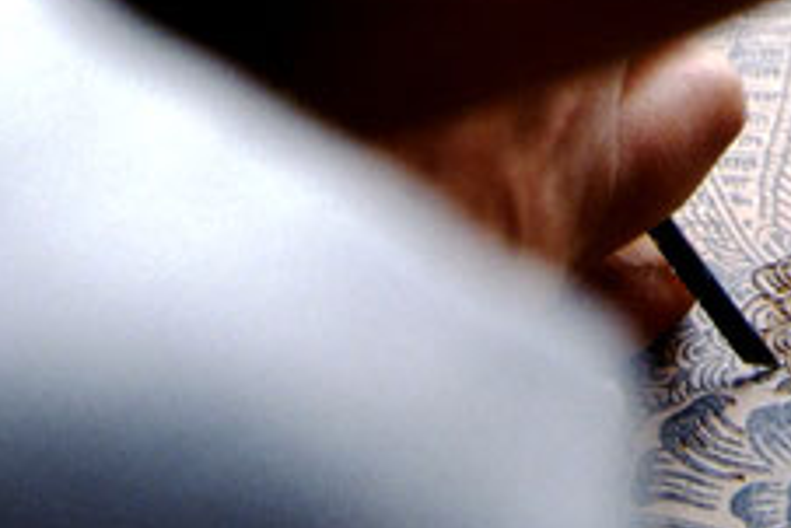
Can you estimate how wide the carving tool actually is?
My estimate is 6 mm.
